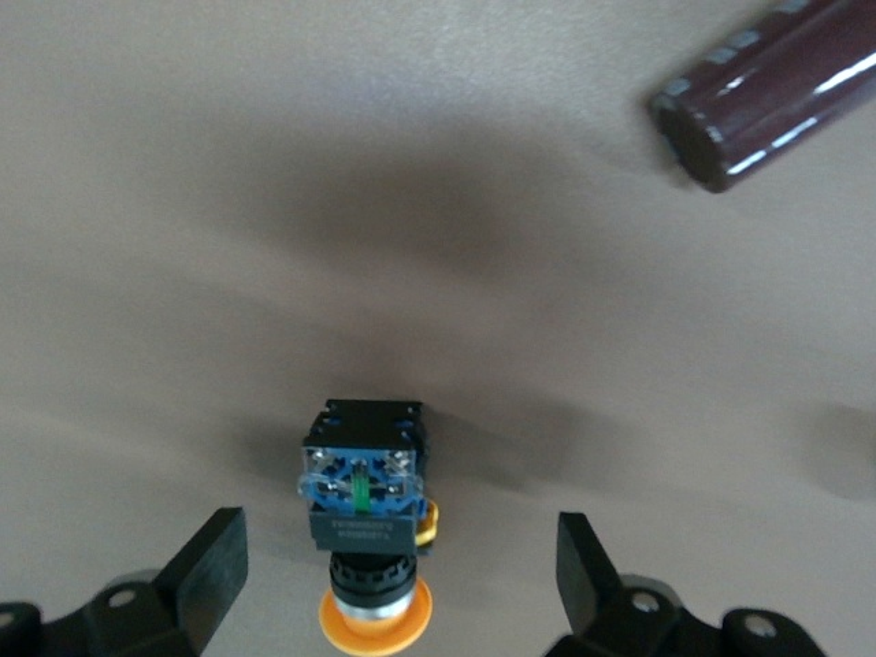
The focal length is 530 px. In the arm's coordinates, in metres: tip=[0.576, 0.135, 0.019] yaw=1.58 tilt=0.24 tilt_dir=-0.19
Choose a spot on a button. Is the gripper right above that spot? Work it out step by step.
Button: at (363, 527)
Where the gripper would land: (406, 523)
Error right in the picture ≈ -0.012 m
Error up in the picture ≈ 0.001 m
Picture right, in the arm's axes = (cos(yaw), sin(yaw)) = (cos(1.58), sin(1.58)) = (-0.009, 1.000)
Picture up, in the arm's axes = (-sin(yaw), cos(yaw)) = (-1.000, -0.009)
Move = error right · picture right + error up · picture up = -0.012 · (-0.009, 1.000) + 0.001 · (-1.000, -0.009) = (-0.001, -0.012) m
New position = tip + move = (0.576, 0.135) + (-0.001, -0.012) = (0.575, 0.123) m
Distance to move = √((-0.001)² + (-0.012)²) = 0.012 m
Lined up (within 0.02 m)? 0.012 < 0.02, so yes
